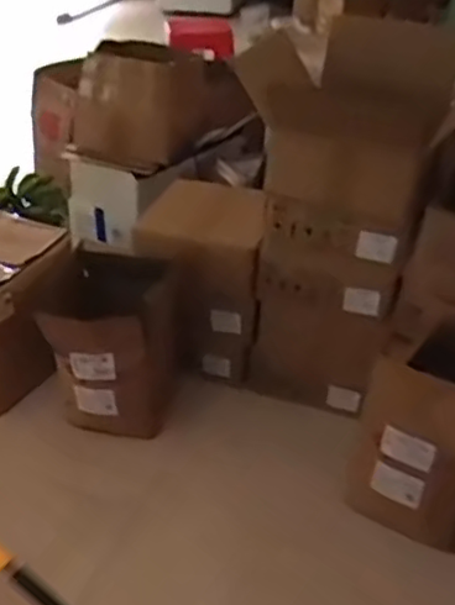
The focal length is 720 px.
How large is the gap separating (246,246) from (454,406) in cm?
58.3

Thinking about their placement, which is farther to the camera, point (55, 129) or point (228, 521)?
point (55, 129)

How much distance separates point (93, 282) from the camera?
5.450 ft

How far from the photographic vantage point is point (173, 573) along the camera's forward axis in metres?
1.554

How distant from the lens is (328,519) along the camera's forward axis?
1583 millimetres

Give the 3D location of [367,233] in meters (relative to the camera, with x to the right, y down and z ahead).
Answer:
(0.298, -0.142, 1.626)

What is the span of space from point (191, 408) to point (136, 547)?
1.240ft

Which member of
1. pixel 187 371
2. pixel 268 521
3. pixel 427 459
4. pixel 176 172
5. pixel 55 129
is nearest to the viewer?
pixel 427 459

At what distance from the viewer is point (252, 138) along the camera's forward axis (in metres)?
2.667

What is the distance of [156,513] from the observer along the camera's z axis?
1.626m

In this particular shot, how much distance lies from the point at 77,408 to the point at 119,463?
6.73 inches

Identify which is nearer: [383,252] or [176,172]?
[383,252]

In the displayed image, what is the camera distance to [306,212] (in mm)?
1624

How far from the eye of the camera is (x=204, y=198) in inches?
71.19

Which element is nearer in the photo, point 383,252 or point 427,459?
point 427,459

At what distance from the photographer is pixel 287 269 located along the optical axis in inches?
66.11

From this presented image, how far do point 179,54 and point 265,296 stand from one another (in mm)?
731

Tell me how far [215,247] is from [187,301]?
5.89 inches

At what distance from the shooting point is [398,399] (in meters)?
1.422

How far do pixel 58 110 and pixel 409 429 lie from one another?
5.212 ft

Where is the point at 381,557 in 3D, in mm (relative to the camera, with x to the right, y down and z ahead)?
(326, 544, 1524)

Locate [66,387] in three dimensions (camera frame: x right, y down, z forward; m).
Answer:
(-0.370, 0.194, 1.614)

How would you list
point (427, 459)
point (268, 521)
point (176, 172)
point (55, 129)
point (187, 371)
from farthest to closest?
1. point (55, 129)
2. point (176, 172)
3. point (187, 371)
4. point (268, 521)
5. point (427, 459)
